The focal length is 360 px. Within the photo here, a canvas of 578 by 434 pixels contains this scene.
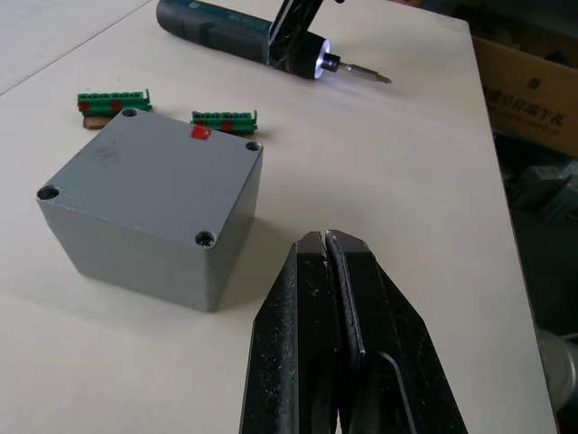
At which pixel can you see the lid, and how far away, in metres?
(149, 176), 0.156 metres

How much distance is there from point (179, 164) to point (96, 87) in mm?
178

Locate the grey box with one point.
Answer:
[127,254]

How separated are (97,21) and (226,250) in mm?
329

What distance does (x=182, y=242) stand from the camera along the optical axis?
136 mm

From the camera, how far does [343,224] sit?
0.231 meters

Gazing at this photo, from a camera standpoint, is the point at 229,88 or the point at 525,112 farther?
the point at 525,112

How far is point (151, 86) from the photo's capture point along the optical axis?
0.296 m

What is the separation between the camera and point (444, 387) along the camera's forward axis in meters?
0.056

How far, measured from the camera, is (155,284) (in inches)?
6.54

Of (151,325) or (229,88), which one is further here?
(229,88)

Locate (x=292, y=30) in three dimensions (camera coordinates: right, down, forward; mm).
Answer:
(2, -164, 313)

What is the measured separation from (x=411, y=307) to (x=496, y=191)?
265 mm

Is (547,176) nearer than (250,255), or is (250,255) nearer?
(250,255)

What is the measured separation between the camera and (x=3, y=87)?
0.862 ft

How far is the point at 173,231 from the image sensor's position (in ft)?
0.456

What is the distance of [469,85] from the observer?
0.402m

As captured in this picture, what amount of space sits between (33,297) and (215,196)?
10.3 centimetres

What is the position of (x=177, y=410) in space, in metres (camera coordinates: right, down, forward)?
(-0.047, 0.081, 0.147)
